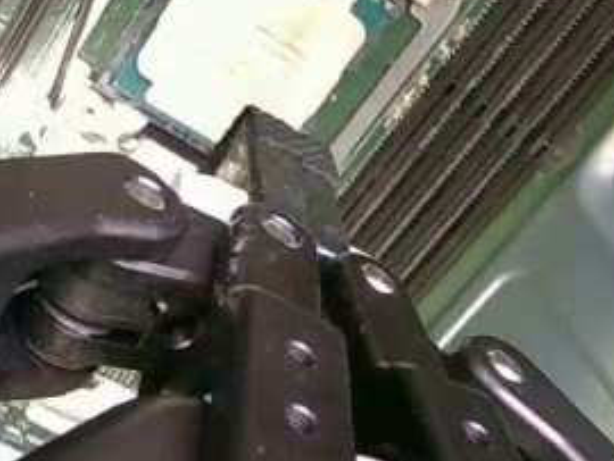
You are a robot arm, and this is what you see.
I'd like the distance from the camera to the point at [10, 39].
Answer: 20.9 cm
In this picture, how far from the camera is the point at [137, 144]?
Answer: 22.2 cm
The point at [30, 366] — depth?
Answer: 10.9 cm
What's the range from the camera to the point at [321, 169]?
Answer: 16.3 cm
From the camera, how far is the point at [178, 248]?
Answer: 11.8 cm
